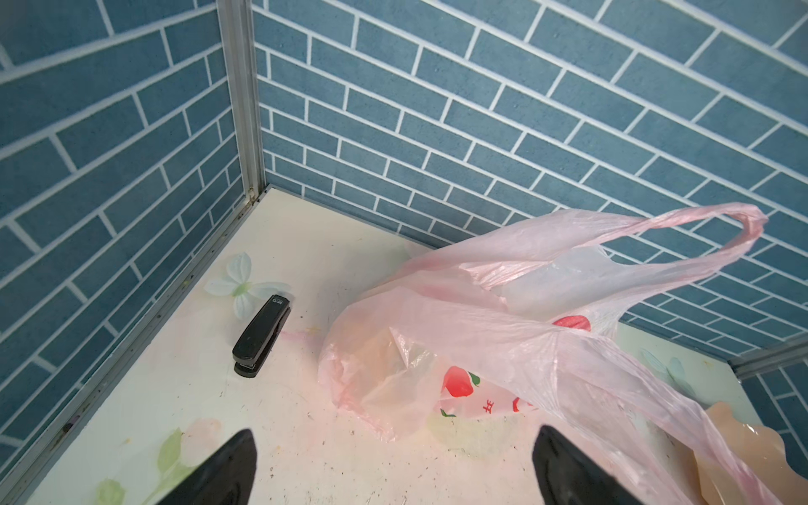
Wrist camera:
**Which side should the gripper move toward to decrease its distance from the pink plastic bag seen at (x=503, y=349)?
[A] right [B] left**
A

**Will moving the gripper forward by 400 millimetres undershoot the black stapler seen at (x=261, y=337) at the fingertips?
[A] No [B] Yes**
A

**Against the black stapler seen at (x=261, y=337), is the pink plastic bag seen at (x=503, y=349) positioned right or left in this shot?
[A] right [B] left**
A

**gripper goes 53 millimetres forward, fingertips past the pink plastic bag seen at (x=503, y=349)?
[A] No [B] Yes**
A

